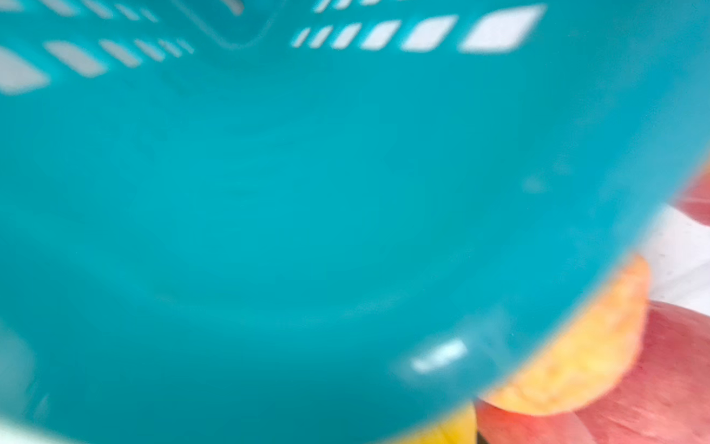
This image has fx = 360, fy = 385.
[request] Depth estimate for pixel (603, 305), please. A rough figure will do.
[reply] 0.10 meters
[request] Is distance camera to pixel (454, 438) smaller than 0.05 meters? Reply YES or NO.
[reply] NO
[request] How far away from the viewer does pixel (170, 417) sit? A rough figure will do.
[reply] 0.03 meters
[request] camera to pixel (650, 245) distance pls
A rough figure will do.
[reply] 0.20 meters
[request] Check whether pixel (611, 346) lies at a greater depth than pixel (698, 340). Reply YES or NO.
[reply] NO
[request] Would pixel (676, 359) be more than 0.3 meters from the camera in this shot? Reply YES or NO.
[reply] NO
